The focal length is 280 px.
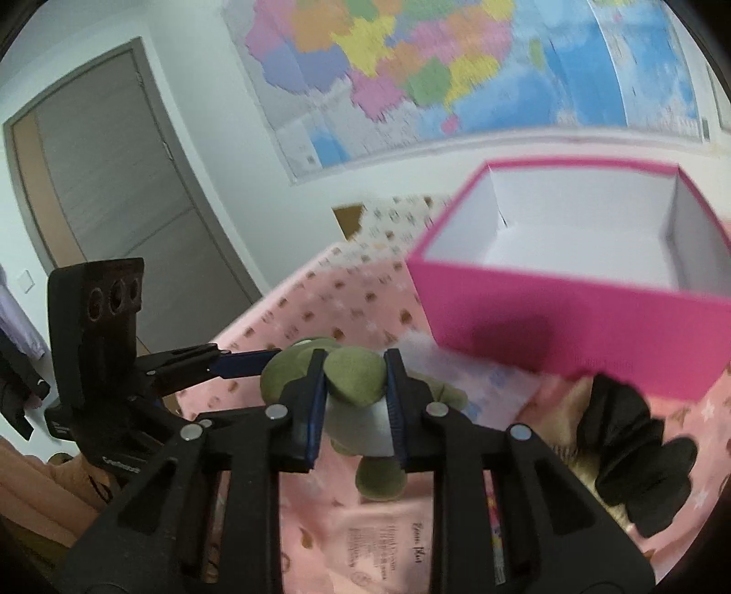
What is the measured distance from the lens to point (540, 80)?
22.6cm

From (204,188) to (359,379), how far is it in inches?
57.13

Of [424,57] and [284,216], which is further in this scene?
[284,216]

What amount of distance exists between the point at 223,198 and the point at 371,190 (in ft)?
3.20

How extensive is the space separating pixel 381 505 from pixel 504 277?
181 mm

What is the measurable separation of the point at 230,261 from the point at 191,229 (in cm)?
27.9

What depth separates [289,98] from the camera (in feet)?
1.80

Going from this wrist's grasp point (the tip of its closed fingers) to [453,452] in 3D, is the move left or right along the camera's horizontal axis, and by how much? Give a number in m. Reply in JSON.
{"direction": "right", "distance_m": 0.024}

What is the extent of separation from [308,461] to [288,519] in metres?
0.18

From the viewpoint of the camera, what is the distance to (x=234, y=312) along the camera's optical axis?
4.730 ft

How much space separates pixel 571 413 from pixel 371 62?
54.0 cm

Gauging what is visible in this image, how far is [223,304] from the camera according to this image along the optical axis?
1392 mm

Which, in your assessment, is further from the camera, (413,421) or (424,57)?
(424,57)

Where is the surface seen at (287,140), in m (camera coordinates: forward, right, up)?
(0.656, -0.177, 0.386)

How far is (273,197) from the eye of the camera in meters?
0.88

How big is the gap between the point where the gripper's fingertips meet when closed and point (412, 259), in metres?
0.11

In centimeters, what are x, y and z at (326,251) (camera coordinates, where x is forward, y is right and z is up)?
(57.0, -5.6, 7.3)

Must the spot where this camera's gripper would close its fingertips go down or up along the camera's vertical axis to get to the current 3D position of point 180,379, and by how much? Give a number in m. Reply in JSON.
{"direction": "down", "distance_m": 0.029}

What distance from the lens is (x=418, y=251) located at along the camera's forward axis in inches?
9.12

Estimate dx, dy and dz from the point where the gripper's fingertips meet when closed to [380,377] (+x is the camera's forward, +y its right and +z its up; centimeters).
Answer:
(-2.5, 0.9, 0.2)

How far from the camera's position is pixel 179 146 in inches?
42.63

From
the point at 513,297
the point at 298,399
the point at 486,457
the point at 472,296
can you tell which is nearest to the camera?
the point at 486,457

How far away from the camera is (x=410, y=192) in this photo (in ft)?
1.68

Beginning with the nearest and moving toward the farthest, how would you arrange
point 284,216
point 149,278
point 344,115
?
point 344,115 < point 284,216 < point 149,278

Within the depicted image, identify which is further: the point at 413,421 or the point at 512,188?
the point at 512,188

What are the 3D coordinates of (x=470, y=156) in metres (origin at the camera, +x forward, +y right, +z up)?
(0.381, 0.182, 0.205)

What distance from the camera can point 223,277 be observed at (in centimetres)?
137.1
